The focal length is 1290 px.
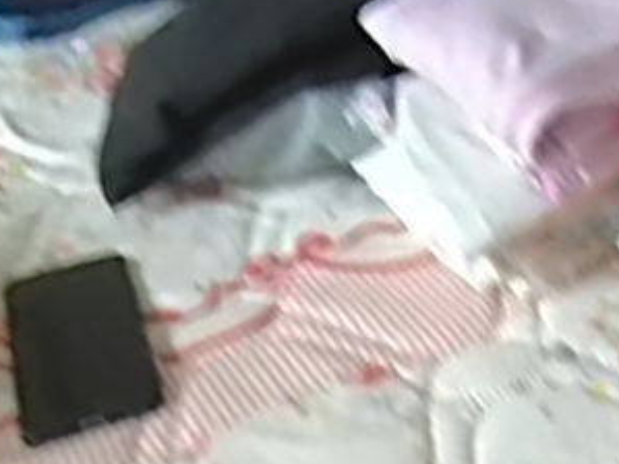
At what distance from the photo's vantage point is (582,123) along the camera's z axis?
0.704 meters

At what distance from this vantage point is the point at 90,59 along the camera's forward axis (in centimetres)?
114.1

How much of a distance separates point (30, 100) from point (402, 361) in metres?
0.474

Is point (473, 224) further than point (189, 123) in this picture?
No

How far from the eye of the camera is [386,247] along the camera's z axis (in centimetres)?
82.1

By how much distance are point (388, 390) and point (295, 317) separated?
0.089 metres

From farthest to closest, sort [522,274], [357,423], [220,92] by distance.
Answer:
[220,92] → [522,274] → [357,423]

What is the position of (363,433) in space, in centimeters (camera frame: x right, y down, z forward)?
(2.9, 10.5, 68.7)

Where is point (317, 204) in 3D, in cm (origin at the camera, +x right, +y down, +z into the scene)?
(0.6, -1.9, 87.4)

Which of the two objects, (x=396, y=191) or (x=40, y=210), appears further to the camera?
(x=40, y=210)

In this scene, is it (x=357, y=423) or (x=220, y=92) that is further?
(x=220, y=92)

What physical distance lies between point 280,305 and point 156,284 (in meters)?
0.085

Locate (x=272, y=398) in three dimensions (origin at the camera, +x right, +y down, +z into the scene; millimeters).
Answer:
(-20, 89, 713)

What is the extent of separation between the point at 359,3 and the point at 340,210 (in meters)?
0.140

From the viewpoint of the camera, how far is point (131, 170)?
87.8 centimetres

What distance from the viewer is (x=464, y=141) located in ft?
2.520

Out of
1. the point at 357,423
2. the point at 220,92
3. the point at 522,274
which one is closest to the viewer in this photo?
the point at 357,423

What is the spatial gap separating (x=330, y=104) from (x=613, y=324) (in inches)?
9.90

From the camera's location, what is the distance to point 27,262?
868mm

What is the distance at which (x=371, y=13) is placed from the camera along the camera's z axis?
0.835 metres

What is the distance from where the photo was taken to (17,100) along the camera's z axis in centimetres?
107.7

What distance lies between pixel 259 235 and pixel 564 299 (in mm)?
211

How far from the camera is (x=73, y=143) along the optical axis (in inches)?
39.48
